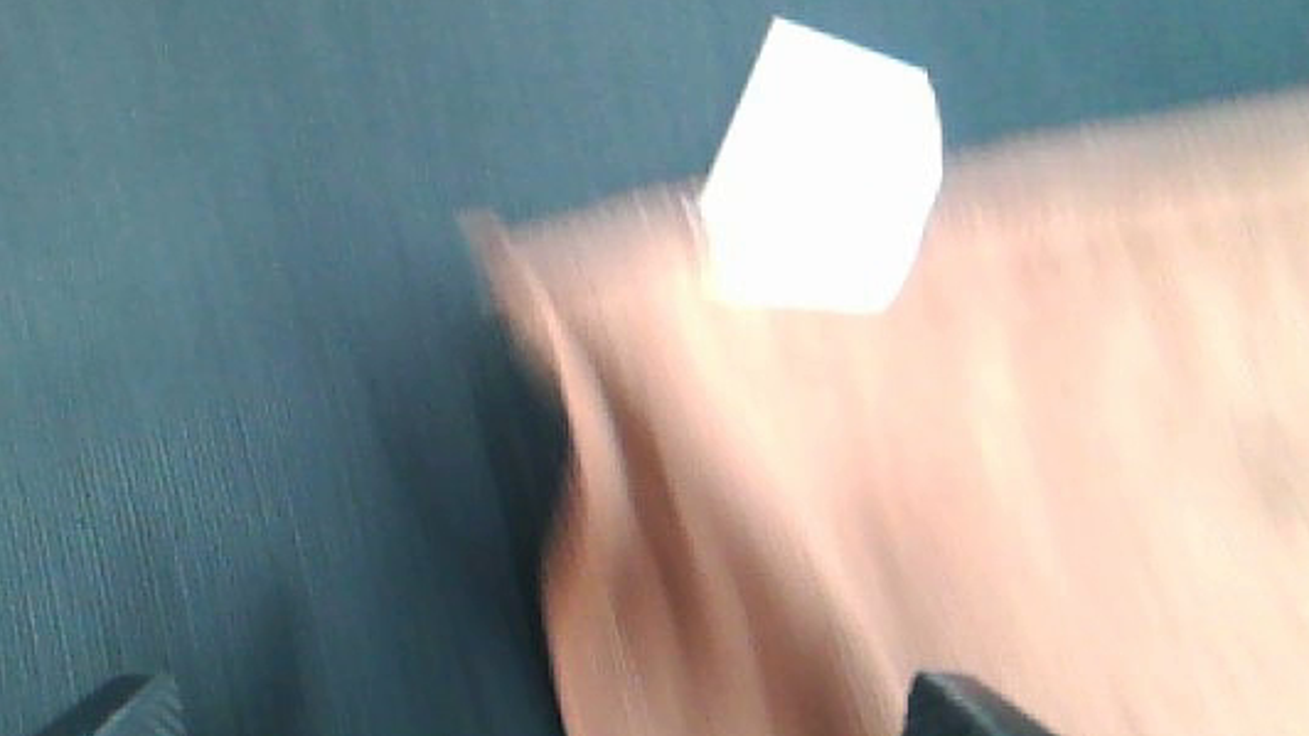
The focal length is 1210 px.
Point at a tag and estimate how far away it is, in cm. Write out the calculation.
Location: (818, 168)
Endpoints: (720, 146), (927, 224)
Apparent span = √((927 − 720)² + (224 − 146)²) = 221 px
True span ≈ 3.9 cm
Distance = focal length × true span / apparent span = 1210 × 3.9 / 221 = 21.4 cm
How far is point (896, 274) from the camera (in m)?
0.214
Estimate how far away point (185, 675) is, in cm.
19.1
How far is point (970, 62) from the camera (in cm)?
22.6
